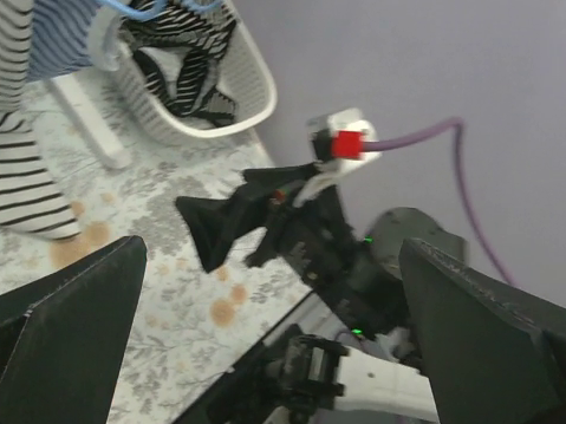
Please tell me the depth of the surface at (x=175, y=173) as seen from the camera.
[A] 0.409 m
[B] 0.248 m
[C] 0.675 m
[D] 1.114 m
C

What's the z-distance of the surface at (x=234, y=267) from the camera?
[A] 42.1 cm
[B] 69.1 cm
B

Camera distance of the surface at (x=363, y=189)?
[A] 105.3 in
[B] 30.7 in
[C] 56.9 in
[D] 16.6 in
B

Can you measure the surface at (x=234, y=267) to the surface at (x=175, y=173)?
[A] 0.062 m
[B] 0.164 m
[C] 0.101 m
B

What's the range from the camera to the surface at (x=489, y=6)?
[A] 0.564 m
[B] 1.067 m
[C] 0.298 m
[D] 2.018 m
A

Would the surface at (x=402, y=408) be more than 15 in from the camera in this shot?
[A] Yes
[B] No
A

